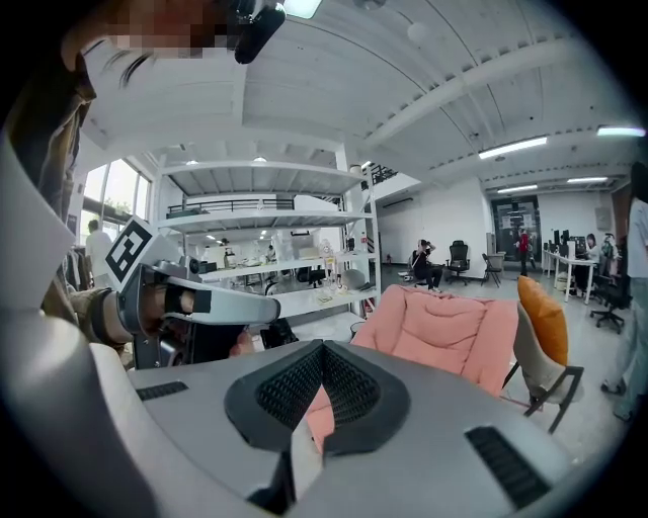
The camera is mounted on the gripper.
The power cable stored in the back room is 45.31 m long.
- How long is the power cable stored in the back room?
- 45.31 m
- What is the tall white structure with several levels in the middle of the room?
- It is a white shelving rack.
- Need depth of pixel 422,266 from the camera.
- 2.97 m
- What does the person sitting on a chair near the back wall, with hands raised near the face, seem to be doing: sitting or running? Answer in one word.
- Sitting
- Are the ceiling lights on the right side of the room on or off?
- The ceiling lights on the right are on.
- Pixel 354,314 — depth?
- 2.03 m
- How far is pixel 323,303 from me, looking through this camera?
- 1.34 m
- What depth does the camera see the chair at 447,334 at?
- 0.50 m
